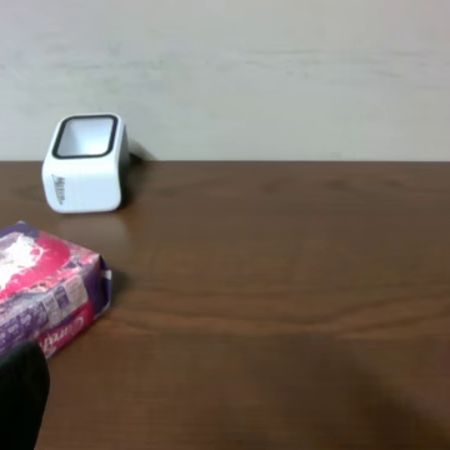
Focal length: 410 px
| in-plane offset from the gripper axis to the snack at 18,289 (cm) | left by 16 / down by 9 |
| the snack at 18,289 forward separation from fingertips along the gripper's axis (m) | 0.17 |
